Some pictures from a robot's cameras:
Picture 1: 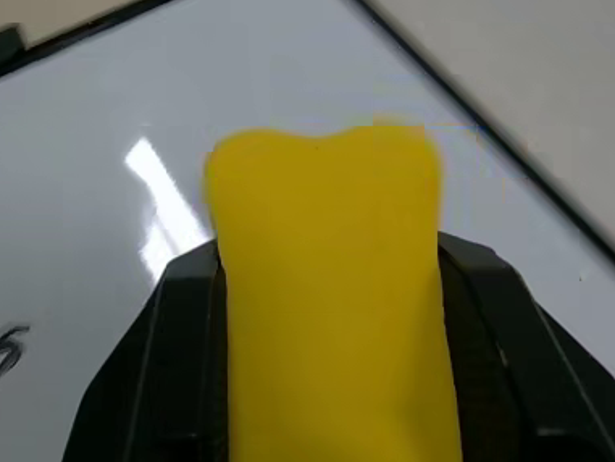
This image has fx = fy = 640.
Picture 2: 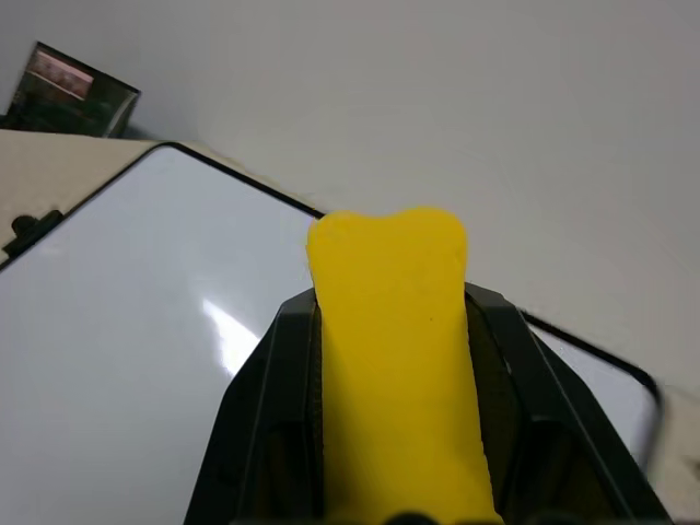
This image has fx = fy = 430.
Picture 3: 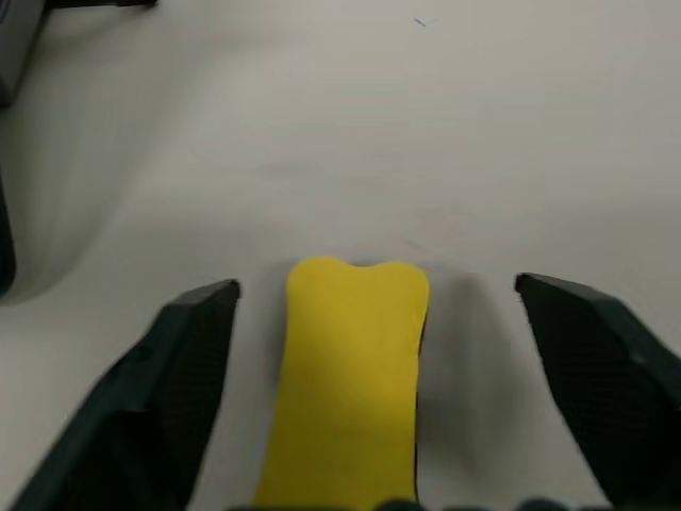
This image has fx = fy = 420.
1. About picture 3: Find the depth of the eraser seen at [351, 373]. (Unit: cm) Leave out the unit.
9.2
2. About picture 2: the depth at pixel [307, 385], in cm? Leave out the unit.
6.8
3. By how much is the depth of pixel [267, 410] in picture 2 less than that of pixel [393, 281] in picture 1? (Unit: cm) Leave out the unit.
2.7
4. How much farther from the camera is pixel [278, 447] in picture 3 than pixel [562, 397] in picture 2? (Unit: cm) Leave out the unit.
2.1
